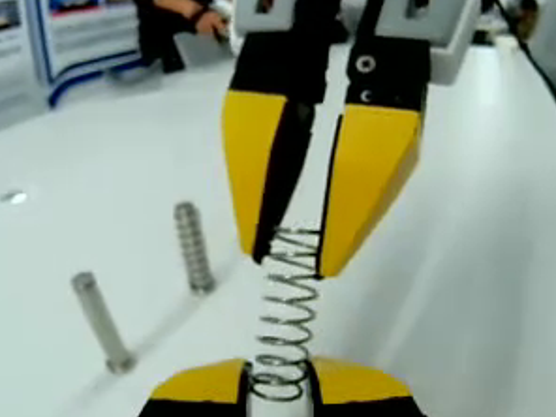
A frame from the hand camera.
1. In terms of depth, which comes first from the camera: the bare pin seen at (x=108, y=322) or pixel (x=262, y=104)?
Pixel (x=262, y=104), by the look of it.
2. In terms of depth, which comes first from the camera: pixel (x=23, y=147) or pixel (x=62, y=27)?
Pixel (x=23, y=147), by the look of it.
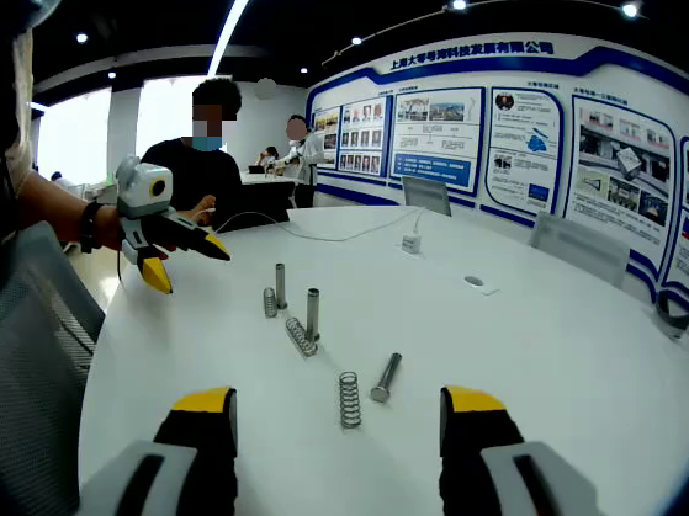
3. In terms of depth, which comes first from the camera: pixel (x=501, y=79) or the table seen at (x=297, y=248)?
The table seen at (x=297, y=248), by the look of it.
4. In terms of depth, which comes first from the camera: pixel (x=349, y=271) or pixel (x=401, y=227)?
Pixel (x=349, y=271), by the look of it.
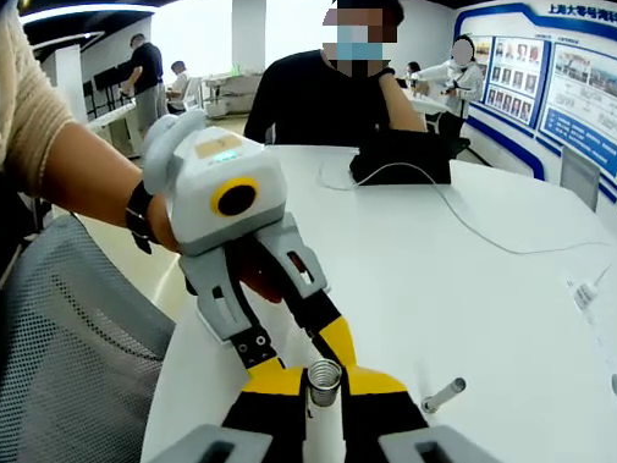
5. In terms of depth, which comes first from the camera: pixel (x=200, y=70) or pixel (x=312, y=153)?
Pixel (x=312, y=153), by the look of it.
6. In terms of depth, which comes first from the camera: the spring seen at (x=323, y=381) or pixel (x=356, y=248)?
The spring seen at (x=323, y=381), by the look of it.
